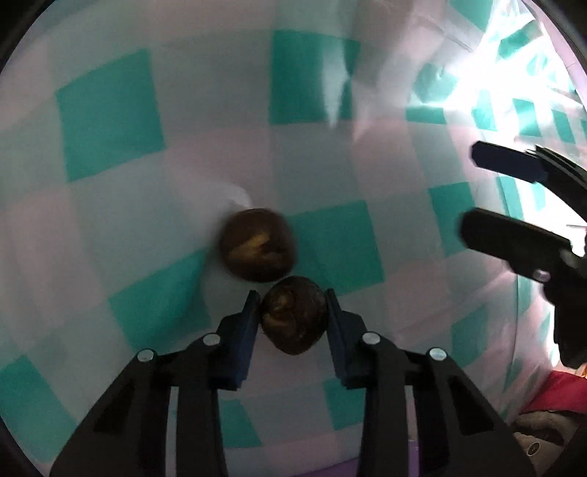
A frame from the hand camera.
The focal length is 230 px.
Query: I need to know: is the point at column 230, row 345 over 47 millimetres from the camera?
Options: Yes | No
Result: Yes
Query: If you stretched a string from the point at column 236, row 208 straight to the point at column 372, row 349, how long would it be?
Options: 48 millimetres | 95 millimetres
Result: 95 millimetres
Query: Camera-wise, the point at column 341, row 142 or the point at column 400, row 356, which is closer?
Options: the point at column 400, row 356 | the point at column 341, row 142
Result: the point at column 400, row 356
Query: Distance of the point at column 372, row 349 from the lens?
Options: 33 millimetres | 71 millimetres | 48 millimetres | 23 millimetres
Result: 71 millimetres
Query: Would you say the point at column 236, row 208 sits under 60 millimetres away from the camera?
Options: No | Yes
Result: No
